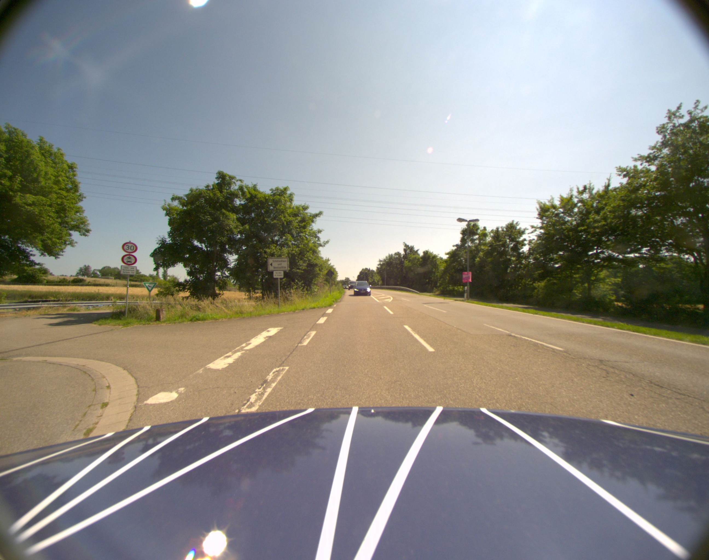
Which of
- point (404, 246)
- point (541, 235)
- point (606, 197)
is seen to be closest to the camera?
point (606, 197)

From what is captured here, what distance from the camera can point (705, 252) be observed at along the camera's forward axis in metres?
11.0

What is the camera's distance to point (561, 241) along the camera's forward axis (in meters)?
17.1

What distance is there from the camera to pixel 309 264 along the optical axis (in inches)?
754

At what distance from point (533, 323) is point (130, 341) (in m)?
13.8

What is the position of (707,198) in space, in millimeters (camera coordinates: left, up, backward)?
(-14318, 3414, -10131)

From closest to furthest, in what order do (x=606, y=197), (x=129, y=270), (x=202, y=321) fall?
(x=202, y=321)
(x=129, y=270)
(x=606, y=197)

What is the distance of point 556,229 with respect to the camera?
17.4 meters

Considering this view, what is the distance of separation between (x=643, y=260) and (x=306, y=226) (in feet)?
72.4

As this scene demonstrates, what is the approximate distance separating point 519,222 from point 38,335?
105ft

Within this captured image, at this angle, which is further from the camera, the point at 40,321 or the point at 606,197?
the point at 606,197

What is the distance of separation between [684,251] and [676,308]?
10.1 ft

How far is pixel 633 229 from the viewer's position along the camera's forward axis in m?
14.1

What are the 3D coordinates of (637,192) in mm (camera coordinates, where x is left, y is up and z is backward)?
(-14941, 4816, -13228)

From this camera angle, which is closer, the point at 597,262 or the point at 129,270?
the point at 129,270

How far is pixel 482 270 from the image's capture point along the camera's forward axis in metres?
27.8

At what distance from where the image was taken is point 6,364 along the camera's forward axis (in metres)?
6.45

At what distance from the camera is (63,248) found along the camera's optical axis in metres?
16.1

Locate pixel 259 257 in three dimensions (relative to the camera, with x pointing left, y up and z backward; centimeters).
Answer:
(731, 190, -1880)

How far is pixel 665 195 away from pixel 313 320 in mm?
16064

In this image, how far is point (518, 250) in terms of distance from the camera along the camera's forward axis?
73.9 ft

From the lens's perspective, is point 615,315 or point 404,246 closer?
point 615,315

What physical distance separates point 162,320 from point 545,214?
25.8 m
